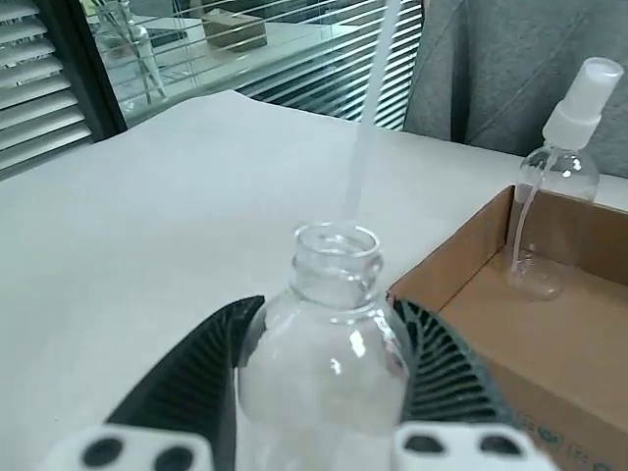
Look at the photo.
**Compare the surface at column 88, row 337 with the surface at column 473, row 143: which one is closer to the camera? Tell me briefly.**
Going with the surface at column 88, row 337.

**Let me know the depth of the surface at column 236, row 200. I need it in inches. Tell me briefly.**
17.2in.

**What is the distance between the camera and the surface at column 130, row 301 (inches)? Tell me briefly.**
About 13.1in.

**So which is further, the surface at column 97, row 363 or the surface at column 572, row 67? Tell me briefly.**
I think the surface at column 572, row 67.

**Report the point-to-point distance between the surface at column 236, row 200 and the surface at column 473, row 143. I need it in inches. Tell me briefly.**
I get 11.3in.

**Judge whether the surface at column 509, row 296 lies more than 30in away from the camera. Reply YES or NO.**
NO

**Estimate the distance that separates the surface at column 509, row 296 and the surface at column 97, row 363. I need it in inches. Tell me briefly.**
About 10.7in.

